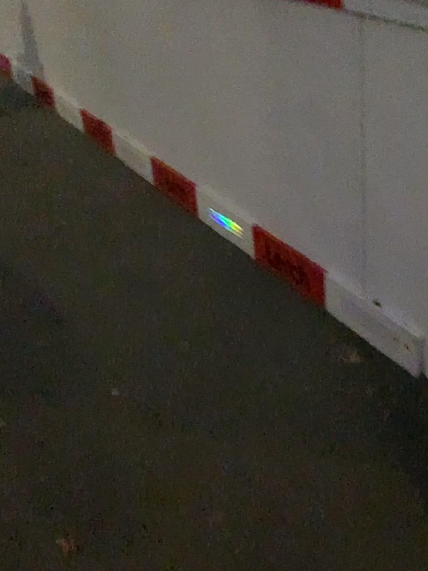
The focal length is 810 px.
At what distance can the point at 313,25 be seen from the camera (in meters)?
2.35

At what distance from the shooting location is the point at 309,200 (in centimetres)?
267

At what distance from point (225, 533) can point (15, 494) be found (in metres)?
0.58

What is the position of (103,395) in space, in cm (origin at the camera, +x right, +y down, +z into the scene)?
(-33, 33, 243)

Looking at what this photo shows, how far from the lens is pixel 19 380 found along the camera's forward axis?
2.54 metres

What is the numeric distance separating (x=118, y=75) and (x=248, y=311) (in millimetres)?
1727

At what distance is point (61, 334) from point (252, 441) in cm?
88

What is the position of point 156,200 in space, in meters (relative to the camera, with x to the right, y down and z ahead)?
(-0.26, -0.38, 3.75)

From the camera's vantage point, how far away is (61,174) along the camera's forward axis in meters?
4.15

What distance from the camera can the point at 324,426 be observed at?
2.20 meters

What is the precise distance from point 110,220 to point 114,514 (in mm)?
1815

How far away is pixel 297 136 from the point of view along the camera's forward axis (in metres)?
2.61

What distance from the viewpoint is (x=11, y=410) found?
2.41 metres

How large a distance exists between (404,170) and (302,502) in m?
0.90

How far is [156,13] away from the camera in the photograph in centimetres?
338

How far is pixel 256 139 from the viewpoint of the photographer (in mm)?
2889

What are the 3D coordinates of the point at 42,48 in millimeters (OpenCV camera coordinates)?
(-1053, -1458, 5158)
